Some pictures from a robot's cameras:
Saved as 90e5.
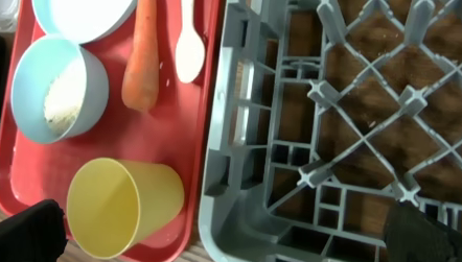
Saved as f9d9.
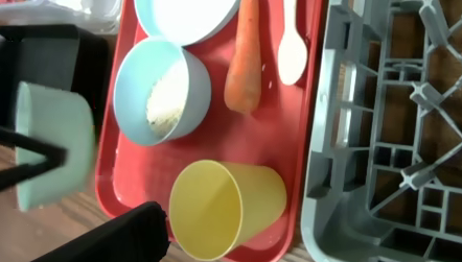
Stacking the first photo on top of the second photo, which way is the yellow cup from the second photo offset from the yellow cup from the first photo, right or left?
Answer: right
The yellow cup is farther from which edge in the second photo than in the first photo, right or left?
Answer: left
